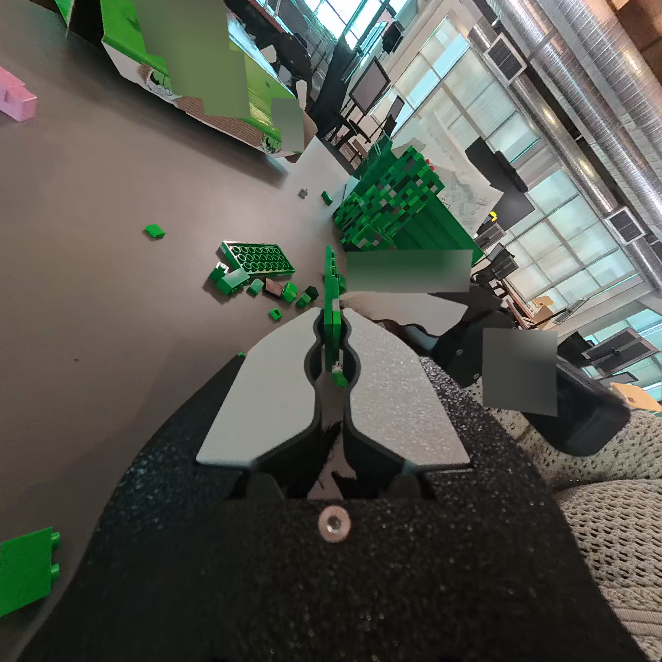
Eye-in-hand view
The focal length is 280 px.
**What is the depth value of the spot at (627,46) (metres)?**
3.000

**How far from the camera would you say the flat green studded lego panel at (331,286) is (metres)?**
0.131

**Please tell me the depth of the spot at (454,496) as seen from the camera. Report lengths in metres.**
0.057

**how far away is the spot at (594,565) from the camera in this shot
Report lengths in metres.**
0.257

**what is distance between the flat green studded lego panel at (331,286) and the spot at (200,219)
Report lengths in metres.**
0.150

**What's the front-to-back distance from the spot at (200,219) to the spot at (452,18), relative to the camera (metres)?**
4.530

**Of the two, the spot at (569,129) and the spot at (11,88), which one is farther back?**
spot at (569,129)

